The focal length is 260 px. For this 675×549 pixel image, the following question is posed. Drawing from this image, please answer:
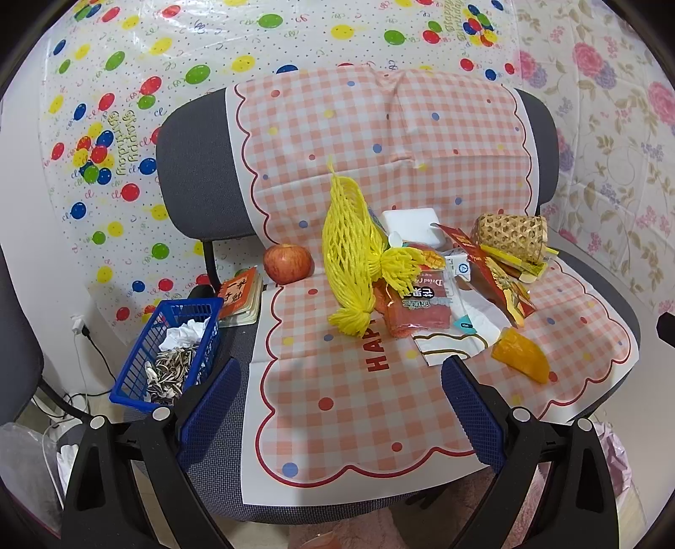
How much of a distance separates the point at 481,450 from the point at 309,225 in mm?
402

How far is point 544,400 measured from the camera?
19.8cm

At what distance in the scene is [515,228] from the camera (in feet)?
1.237

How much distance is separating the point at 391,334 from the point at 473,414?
0.702ft

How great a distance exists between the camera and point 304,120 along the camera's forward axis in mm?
337

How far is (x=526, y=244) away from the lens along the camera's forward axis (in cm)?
36.9

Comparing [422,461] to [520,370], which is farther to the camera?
[520,370]

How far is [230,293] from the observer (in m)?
0.387

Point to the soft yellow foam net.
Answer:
[350,254]

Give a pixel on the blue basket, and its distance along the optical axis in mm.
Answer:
(169, 351), 273 mm

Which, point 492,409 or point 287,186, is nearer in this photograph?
point 492,409

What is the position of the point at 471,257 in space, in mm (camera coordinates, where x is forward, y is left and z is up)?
(327, -182, 42)

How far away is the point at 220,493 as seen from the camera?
0.542 feet

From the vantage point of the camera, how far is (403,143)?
36.3 cm

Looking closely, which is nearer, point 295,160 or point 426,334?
point 426,334

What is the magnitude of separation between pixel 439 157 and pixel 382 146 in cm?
10.6

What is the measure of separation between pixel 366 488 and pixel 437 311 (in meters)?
0.196

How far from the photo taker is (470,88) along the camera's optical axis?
33.6 centimetres

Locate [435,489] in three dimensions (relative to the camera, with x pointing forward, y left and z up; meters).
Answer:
(0.162, -0.081, -0.171)

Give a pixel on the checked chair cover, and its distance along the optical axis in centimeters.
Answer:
(359, 422), 22.0 centimeters
